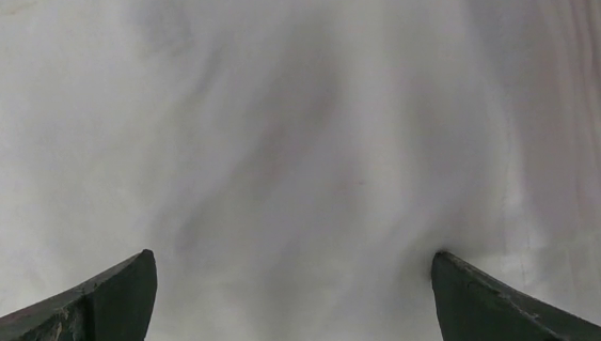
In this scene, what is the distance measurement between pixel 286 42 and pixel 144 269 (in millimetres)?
82

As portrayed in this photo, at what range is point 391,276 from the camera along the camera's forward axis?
5.97 inches

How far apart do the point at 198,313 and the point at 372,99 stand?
0.317ft

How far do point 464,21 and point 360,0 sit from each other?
0.104 ft

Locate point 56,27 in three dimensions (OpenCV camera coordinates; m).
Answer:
(-0.082, -0.048, 0.158)

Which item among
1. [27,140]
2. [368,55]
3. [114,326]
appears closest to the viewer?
[114,326]

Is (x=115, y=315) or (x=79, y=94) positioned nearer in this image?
(x=115, y=315)

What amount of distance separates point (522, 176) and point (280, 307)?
0.090m

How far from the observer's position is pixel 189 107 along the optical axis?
0.155m

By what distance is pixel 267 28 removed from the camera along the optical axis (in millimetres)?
147

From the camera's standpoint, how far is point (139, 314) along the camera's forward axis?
13.0 centimetres

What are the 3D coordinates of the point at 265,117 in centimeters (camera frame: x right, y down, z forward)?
(-1.1, -1.7, 15.1)

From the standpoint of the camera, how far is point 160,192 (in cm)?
16.0

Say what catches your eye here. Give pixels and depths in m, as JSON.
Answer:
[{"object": "cloth", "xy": [301, 292], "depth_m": 0.157}]

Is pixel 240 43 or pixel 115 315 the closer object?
pixel 115 315

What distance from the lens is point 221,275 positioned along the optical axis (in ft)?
0.529

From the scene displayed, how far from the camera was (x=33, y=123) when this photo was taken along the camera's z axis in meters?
0.164

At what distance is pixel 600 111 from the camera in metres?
0.135
